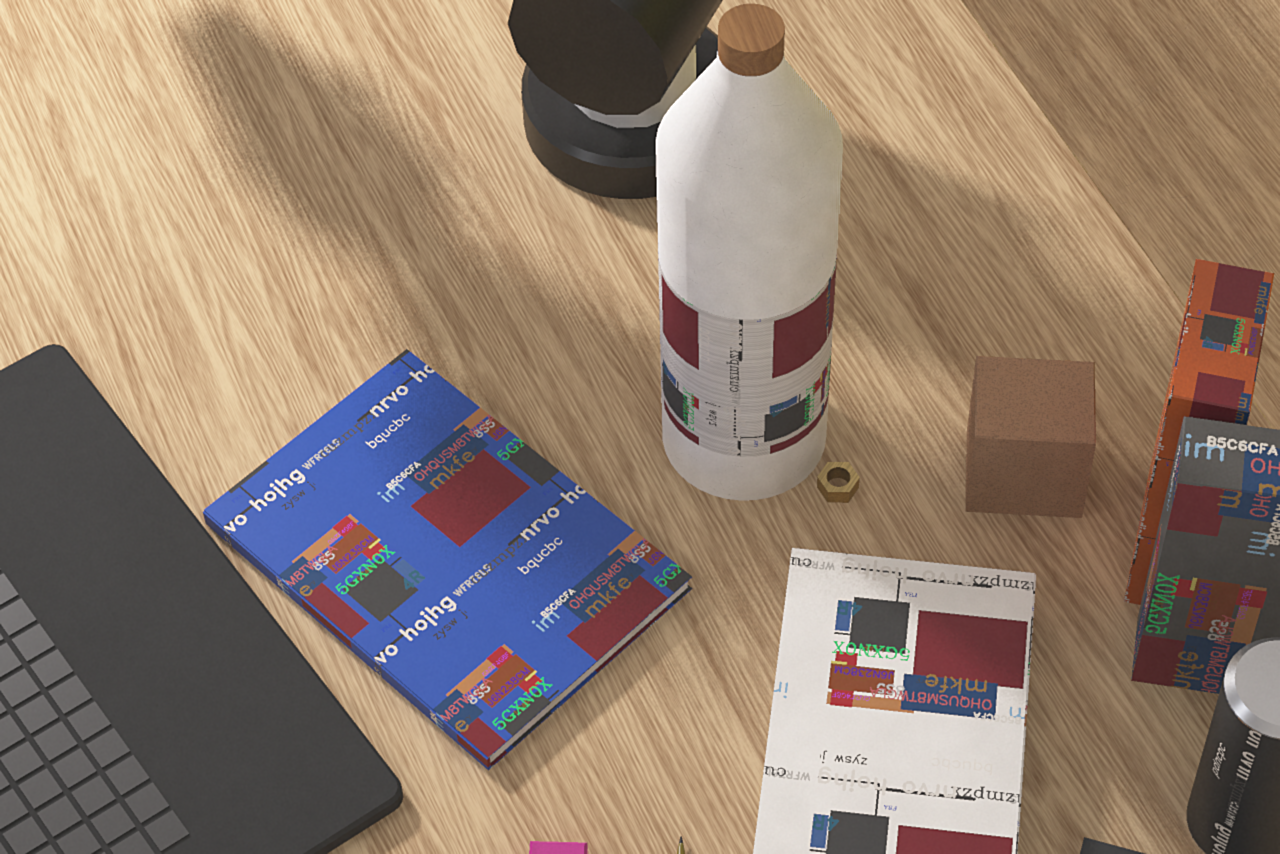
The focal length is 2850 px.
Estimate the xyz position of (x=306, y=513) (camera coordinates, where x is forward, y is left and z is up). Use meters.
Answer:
(1.489, 0.174, -0.045)

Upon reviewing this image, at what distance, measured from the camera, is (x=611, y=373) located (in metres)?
1.554

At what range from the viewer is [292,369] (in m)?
1.559

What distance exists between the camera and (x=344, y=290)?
1591mm

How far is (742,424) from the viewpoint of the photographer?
144.7 centimetres

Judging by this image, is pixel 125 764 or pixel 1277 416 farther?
pixel 1277 416

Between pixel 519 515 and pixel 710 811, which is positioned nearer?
pixel 710 811

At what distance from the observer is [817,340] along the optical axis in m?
1.419

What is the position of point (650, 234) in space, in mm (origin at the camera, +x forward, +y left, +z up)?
(1611, -6, 109)

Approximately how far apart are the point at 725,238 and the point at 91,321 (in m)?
0.427

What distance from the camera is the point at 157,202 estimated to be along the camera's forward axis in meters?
1.632

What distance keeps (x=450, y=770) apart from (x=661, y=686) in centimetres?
11.5

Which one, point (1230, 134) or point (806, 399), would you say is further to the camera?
point (1230, 134)

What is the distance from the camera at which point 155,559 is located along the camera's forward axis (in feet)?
4.836

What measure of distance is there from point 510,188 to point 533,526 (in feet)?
0.795

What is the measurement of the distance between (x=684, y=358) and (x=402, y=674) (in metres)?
0.212

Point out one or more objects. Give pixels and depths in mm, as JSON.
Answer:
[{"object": "nut", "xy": [841, 473], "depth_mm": 1506}, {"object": "book", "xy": [448, 556], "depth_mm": 1471}]

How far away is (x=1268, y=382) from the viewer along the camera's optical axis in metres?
2.389
